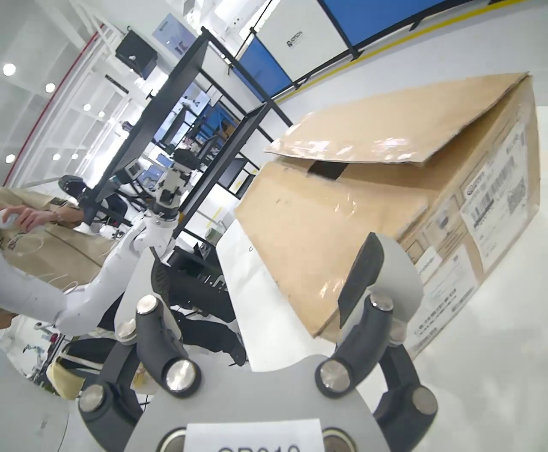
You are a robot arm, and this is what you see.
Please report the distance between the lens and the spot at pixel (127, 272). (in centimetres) 52.9 cm
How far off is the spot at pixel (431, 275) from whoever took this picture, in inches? 6.4 in
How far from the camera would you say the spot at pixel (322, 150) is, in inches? 9.2 in
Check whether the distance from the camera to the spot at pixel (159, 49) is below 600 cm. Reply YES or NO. YES
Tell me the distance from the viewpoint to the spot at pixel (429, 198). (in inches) 5.3 in
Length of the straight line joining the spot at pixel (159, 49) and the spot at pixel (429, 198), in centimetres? 485.5 cm
